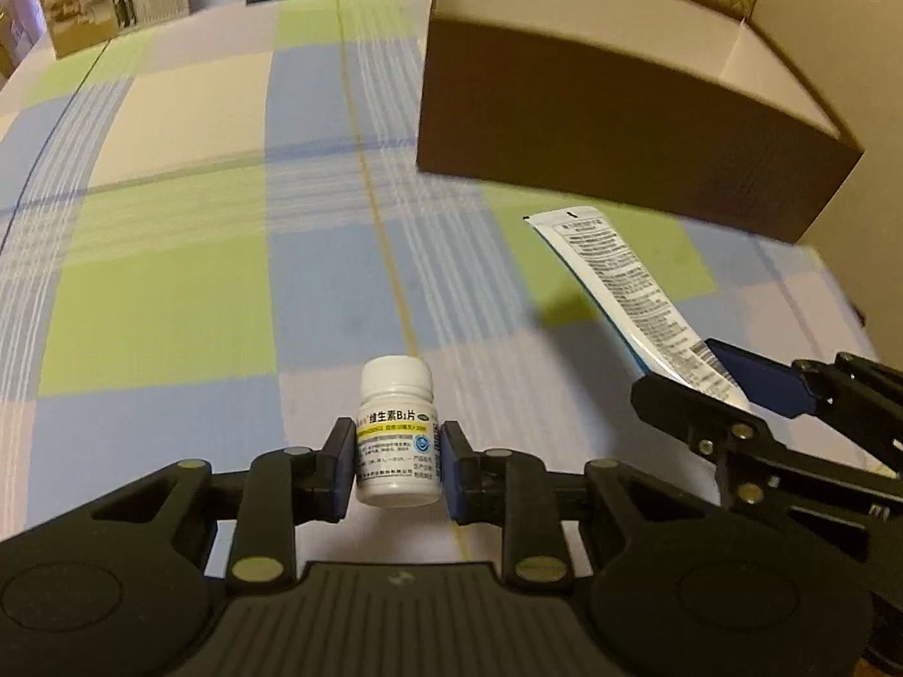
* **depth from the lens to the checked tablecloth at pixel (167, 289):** 26.5 centimeters.
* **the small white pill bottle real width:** 2.4 centimeters.
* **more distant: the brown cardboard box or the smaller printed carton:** The smaller printed carton.
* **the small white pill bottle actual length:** 4.9 centimeters.
